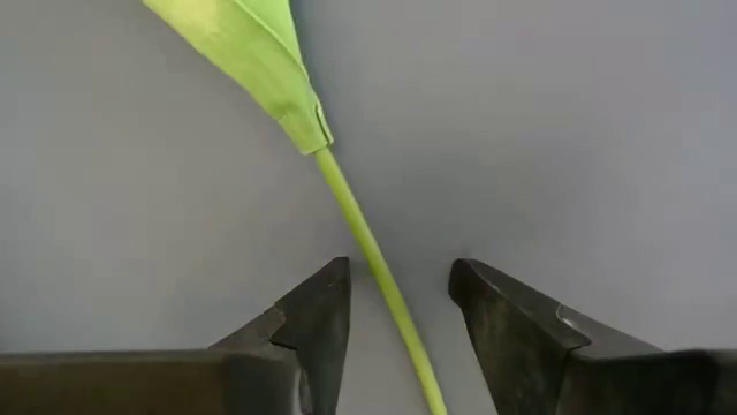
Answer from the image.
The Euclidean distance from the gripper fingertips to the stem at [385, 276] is 0.6 cm.
